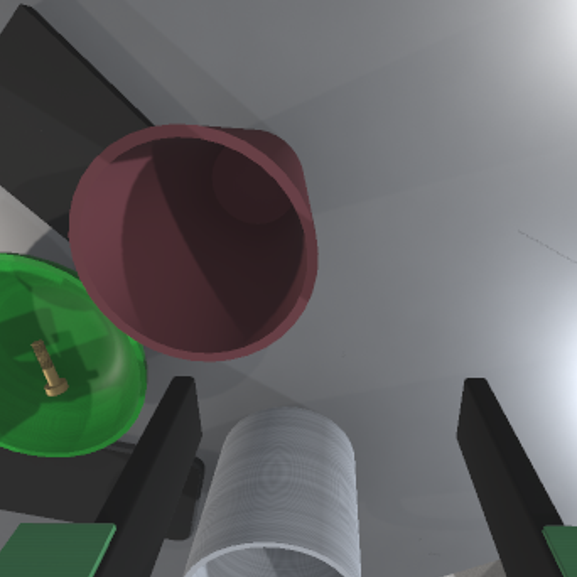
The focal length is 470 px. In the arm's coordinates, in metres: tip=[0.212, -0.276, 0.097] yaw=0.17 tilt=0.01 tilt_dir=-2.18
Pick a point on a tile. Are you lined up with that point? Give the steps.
Tile: at (37, 117)
Where the gripper would land: (331, 249)
Offset right in the image ~ -0.132 m
Offset up in the image ~ 0.064 m
Image right, in the arm's axes = (cos(yaw), sin(yaw)) = (cos(0.17), sin(0.17)) = (0.986, 0.169)
Image up, in the arm's axes = (-sin(yaw), cos(yaw)) = (-0.169, 0.986)
Move = offset right * image right + offset up * image up = -0.132 * (0.986, 0.169) + 0.064 * (-0.169, 0.986) = (-0.141, 0.041) m
Target = tip + move = (0.212, -0.276) + (-0.141, 0.041) = (0.071, -0.235) m
Distance to move = sqrt((-0.141)**2 + 0.041**2) = 0.147 m
Lined up (within 0.02 m)? 0.147 >= 0.02, so no
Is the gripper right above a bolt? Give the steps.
Bolt: at (49, 370)
Where the gripper would land: (331, 249)
Offset right in the image ~ -0.158 m
Offset up in the image ~ -0.067 m
Image right, in the arm's axes = (cos(yaw), sin(yaw)) = (cos(0.17), sin(0.17)) = (0.986, 0.169)
Image up, in the arm's axes = (-sin(yaw), cos(yaw)) = (-0.169, 0.986)
Move = offset right * image right + offset up * image up = -0.158 * (0.986, 0.169) + (-0.067) * (-0.169, 0.986) = (-0.144, -0.093) m
Target = tip + move = (0.212, -0.276) + (-0.144, -0.093) = (0.068, -0.369) m
Distance to move = sqrt((-0.144)**2 + (-0.093)**2) = 0.171 m
Lined up (within 0.02 m)? 0.171 >= 0.02, so no
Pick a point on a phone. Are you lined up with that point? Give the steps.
Phone: at (58, 481)
Where the gripper would land: (331, 249)
Offset right in the image ~ -0.177 m
Offset up in the image ~ -0.154 m
Image right, in the arm's axes = (cos(yaw), sin(yaw)) = (cos(0.17), sin(0.17)) = (0.986, 0.169)
Image up, in the arm's axes = (-sin(yaw), cos(yaw)) = (-0.169, 0.986)
Move = offset right * image right + offset up * image up = -0.177 * (0.986, 0.169) + (-0.154) * (-0.169, 0.986) = (-0.148, -0.182) m
Target = tip + move = (0.212, -0.276) + (-0.148, -0.182) = (0.064, -0.458) m
Distance to move = sqrt((-0.148)**2 + (-0.182)**2) = 0.235 m
Lined up (within 0.02 m)? 0.235 >= 0.02, so no
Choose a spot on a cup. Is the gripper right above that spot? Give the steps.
Cup: at (196, 238)
Where the gripper would land: (331, 249)
Offset right in the image ~ -0.056 m
Offset up in the image ~ 0.020 m
Image right, in the arm's axes = (cos(yaw), sin(yaw)) = (cos(0.17), sin(0.17)) = (0.986, 0.169)
Image up, in the arm's axes = (-sin(yaw), cos(yaw)) = (-0.169, 0.986)
Move = offset right * image right + offset up * image up = -0.056 * (0.986, 0.169) + 0.020 * (-0.169, 0.986) = (-0.059, 0.010) m
Target = tip + move = (0.212, -0.276) + (-0.059, 0.010) = (0.153, -0.266) m
Distance to move = sqrt((-0.059)**2 + 0.010**2) = 0.060 m
Lined up (within 0.02 m)? 0.060 >= 0.02, so no
